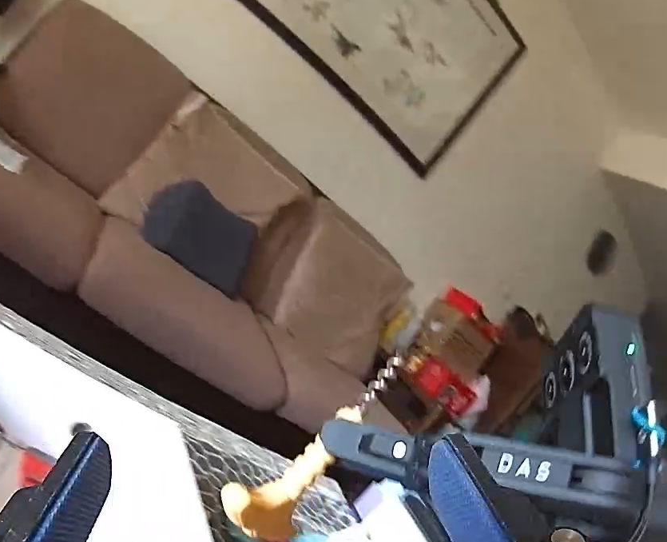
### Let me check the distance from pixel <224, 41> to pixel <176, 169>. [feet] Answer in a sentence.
The estimated distance from pixel <176, 169> to pixel <224, 41> is 2.0 ft.

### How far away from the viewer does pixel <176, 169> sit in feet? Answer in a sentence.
The z-distance from the camera to pixel <176, 169> is 4.8 ft.

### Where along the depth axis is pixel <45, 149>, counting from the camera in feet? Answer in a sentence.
From the viewpoint of this photo, pixel <45, 149> is 4.3 ft away.

